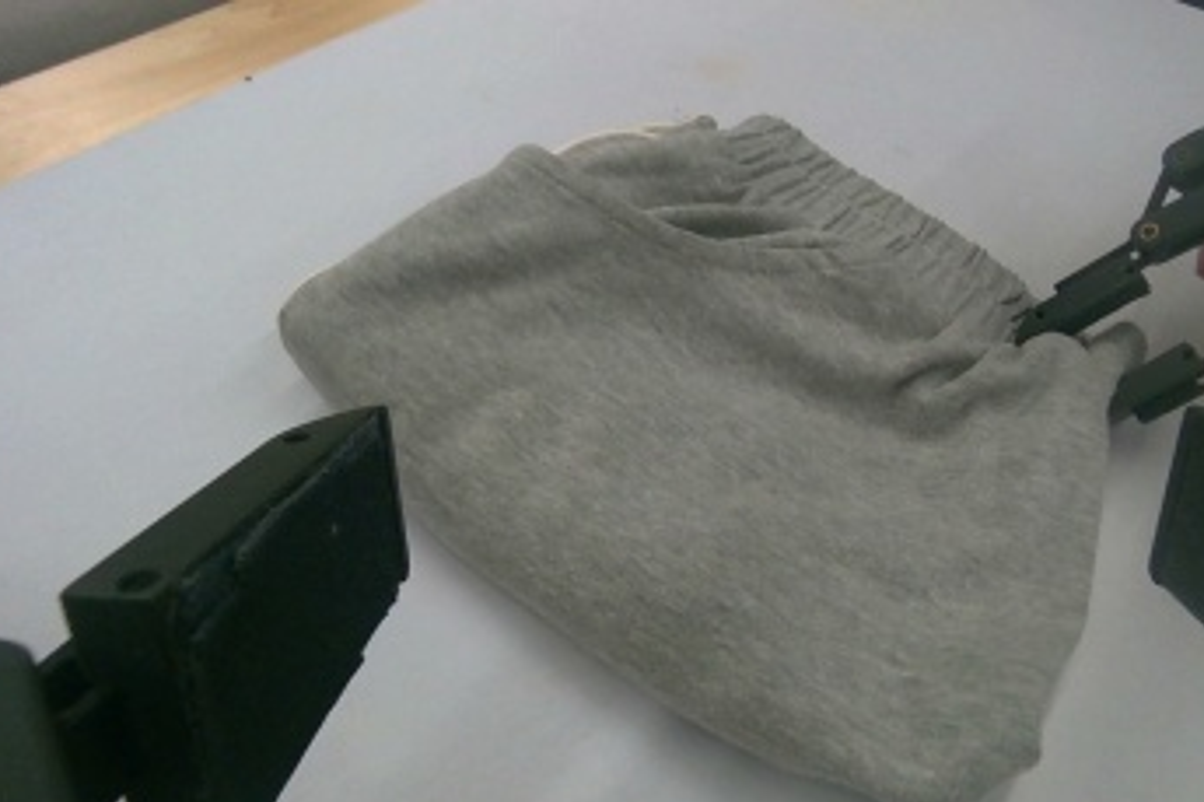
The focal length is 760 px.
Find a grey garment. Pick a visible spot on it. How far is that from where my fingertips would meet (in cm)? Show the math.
Where the fingertips would meet: at (764, 434), depth ≈ 11.2 cm
Grey garment: at (743, 450), depth ≈ 20.7 cm
Ahead = object depth − fingertip depth = 20.7 − 11.2 = 9.5 cm
Right of the fingertips ≈ 0.3 cm
Down from the fingertips ≈ 0.6 cm
Straight-line distance = √(ahead² + right² + down²) = √(9.5² + 0.3² + 0.6²) = 9.5 cm
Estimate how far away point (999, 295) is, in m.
0.236
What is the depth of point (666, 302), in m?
0.226
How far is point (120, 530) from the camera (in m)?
0.203
